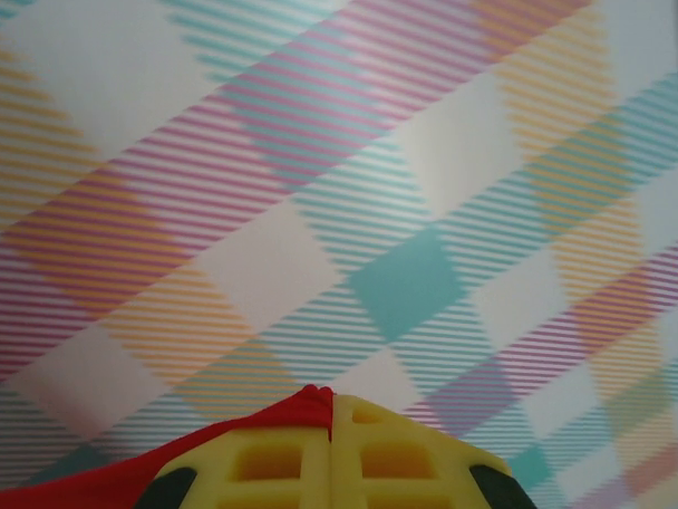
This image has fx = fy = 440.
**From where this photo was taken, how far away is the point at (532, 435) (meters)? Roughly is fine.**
0.53 meters

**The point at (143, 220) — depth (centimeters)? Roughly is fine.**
30 centimeters

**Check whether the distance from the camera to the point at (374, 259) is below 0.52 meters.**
yes

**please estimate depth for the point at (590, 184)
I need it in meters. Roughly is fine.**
0.39 meters

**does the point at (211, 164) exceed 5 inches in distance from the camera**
yes

